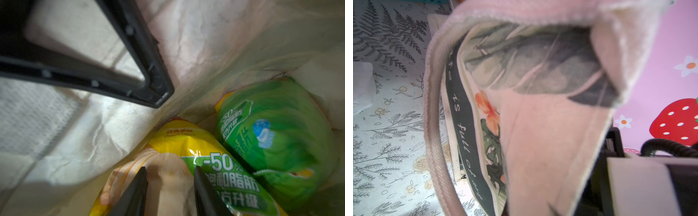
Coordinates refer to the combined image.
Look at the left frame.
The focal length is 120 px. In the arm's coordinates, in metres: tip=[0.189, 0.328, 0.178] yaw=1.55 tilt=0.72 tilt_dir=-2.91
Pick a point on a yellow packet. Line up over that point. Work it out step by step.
Yellow packet: pixel (186, 144)
Spot straight below the gripper: (169, 174)
Gap right in the picture ≈ 0.014 m
Gap up in the picture ≈ 0.021 m
Picture right, in the arm's axes = (cos(yaw), sin(yaw)) = (cos(1.55), sin(1.55)) = (0.021, 1.000)
Picture up, in the arm's axes = (-sin(yaw), cos(yaw)) = (-1.000, 0.021)
Move = gap right · picture right + gap up · picture up = 0.014 · (0.021, 1.000) + 0.021 · (-1.000, 0.021) = (-0.021, 0.014) m
New position = tip + move = (0.189, 0.328) + (-0.021, 0.014) = (0.168, 0.342) m
Distance to move = √((-0.021)² + 0.014²) = 0.025 m
Already lined up (within 0.02 m)? 0.025 ≥ 0.02, so no
